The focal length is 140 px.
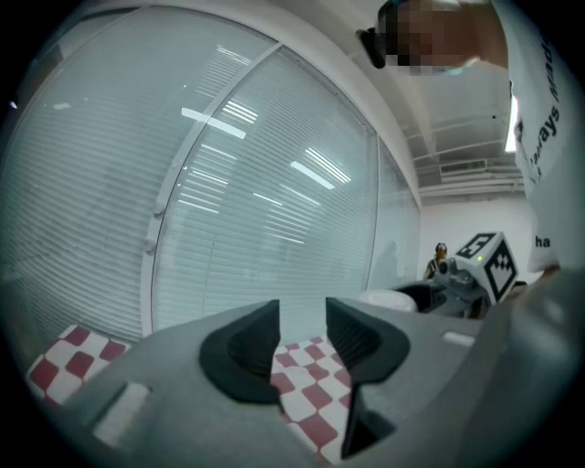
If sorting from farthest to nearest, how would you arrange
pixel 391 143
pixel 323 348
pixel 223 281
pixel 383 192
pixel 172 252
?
pixel 391 143 → pixel 383 192 → pixel 323 348 → pixel 223 281 → pixel 172 252

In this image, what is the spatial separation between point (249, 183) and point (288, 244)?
274mm

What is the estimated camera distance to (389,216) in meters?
1.196

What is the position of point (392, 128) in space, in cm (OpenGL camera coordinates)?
(141.0, 154.8, -150.4)

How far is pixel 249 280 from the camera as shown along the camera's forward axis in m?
0.452

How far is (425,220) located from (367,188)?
2.704 meters

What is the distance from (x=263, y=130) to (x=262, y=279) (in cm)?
58.4

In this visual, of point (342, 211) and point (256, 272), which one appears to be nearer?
point (256, 272)

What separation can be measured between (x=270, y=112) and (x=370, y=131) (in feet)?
3.683

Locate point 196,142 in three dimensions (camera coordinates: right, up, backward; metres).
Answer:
(-0.318, 0.289, -0.335)

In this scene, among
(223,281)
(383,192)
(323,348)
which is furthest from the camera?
(383,192)

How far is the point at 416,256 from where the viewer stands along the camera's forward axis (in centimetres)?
209.6

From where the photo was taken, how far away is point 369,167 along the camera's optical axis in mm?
982

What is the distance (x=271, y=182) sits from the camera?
50.1 centimetres

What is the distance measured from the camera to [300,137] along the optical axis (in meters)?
0.579

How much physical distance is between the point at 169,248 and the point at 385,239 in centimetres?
141.3

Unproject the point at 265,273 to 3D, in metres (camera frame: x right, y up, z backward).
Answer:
(-0.116, -0.150, -0.488)

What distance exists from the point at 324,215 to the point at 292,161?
29.5 cm

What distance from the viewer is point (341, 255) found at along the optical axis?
2.429ft

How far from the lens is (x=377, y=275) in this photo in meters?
1.034

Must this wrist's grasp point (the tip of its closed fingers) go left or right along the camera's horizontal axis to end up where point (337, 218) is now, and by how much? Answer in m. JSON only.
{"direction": "right", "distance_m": 0.210}

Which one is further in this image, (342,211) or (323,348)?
(342,211)

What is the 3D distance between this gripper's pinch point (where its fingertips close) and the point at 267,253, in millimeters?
402

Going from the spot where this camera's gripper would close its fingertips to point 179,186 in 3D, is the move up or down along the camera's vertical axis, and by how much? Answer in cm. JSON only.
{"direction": "up", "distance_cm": 18.8}

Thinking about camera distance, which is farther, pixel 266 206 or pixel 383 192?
pixel 383 192

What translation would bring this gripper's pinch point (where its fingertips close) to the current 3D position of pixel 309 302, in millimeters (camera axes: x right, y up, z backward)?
(49, -272, -496)

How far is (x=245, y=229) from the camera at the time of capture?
447mm
